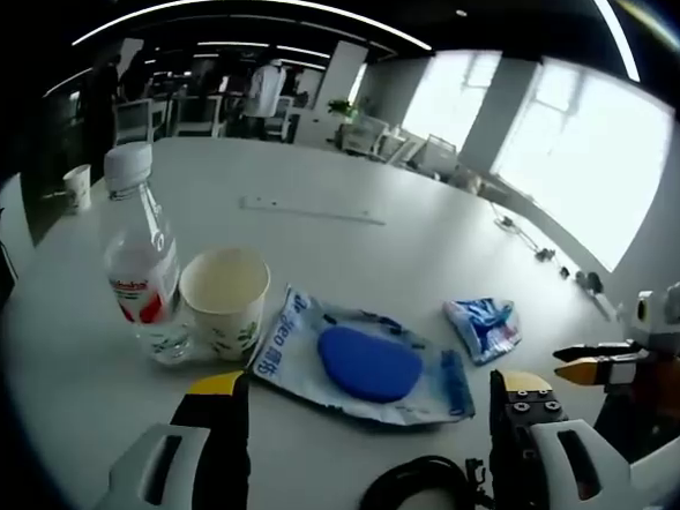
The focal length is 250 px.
Depth-wise, the spot at pixel (509,219) exceeds the spot at pixel (484,249) by 0.427 m.
As the crow flies, the spot at pixel (509,219) to the spot at pixel (318,142) is 2.615 m.
The spot at pixel (491,257) lies at roughly 0.564 m from the camera.
The depth of the spot at pixel (318,142) is 2.980 m.
Between the spot at pixel (314,244) and the spot at pixel (346,306), the one more in the foreground is the spot at pixel (346,306).
The estimated depth of the spot at pixel (527,433) from the camera is 0.046 m.
